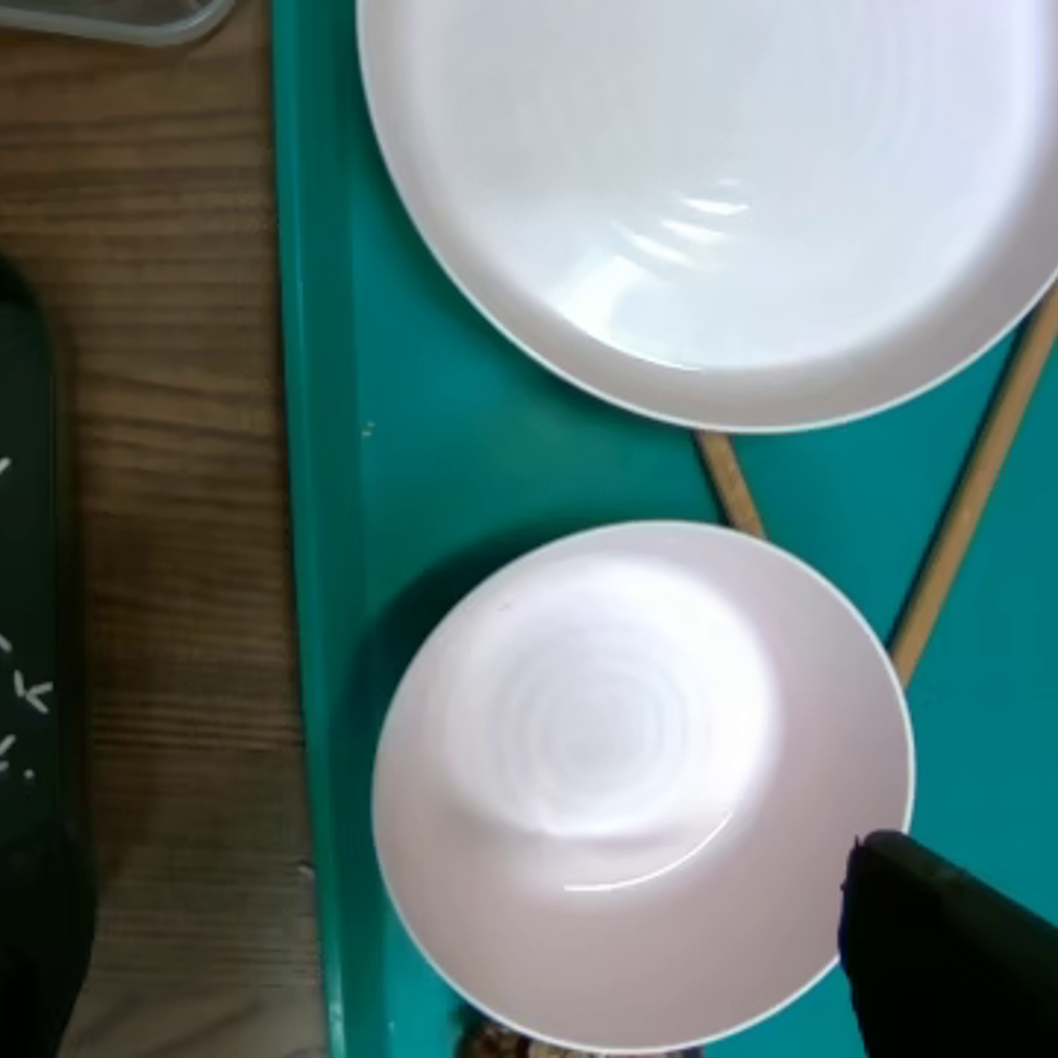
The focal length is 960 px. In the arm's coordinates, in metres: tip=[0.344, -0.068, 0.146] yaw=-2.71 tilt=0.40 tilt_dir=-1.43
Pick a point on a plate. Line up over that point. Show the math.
Plate: at (753, 195)
Spot straight below the gripper: (400, 617)
Error right in the image: about 0.088 m
Error up in the image: about 0.107 m
Image right, in the arm's axes = (cos(yaw), sin(yaw)) = (cos(-2.71), sin(-2.71)) = (-0.908, -0.418)
Image up, in the arm's axes = (-sin(yaw), cos(yaw)) = (0.418, -0.908)
Move = error right * image right + error up * image up = 0.088 * (-0.908, -0.418) + 0.107 * (0.418, -0.908) = (-0.035, -0.134) m
Target = tip + move = (0.344, -0.068) + (-0.035, -0.134) = (0.309, -0.202) m
Length of the move = sqrt((-0.035)^2 + (-0.134)^2) = 0.138 m
Lined up to begin with (within 0.02 m)? 0.138 >= 0.02, so no
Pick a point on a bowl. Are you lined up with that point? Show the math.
Bowl: at (642, 768)
Spot straight below the gripper: (400, 617)
Error right in the image: about 0.063 m
Error up in the image: about -0.039 m
Image right, in the arm's axes = (cos(yaw), sin(yaw)) = (cos(-2.71), sin(-2.71)) = (-0.908, -0.418)
Image up, in the arm's axes = (-sin(yaw), cos(yaw)) = (0.418, -0.908)
Move = error right * image right + error up * image up = 0.063 * (-0.908, -0.418) + (-0.039) * (0.418, -0.908) = (-0.074, 0.009) m
Target = tip + move = (0.344, -0.068) + (-0.074, 0.009) = (0.270, -0.059) m
Length of the move = sqrt((-0.074)^2 + 0.009^2) = 0.075 m
Lined up (within 0.02 m)? 0.075 >= 0.02, so no
